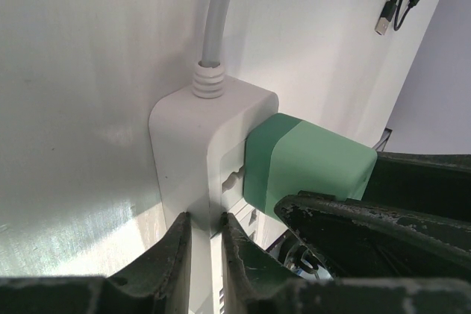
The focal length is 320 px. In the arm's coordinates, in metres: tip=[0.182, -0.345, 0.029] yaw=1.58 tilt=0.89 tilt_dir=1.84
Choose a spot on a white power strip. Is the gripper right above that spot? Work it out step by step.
White power strip: at (200, 127)
Spot straight below the gripper: (171, 197)
Offset right in the image ≈ -0.004 m
Offset up in the image ≈ 0.049 m
Image right, in the arm's axes = (cos(yaw), sin(yaw)) = (cos(1.58), sin(1.58)) = (-0.009, 1.000)
Image up, in the arm's axes = (-sin(yaw), cos(yaw)) = (-1.000, -0.009)
Move = offset right * image right + offset up * image up = -0.004 * (-0.009, 1.000) + 0.049 * (-1.000, -0.009) = (-0.049, -0.004) m
New position = tip + move = (0.182, -0.345) + (-0.049, -0.004) = (0.133, -0.349) m
Length of the move = sqrt((-0.049)^2 + (-0.004)^2) = 0.049 m
Lined up (within 0.02 m)? 0.049 >= 0.02, so no
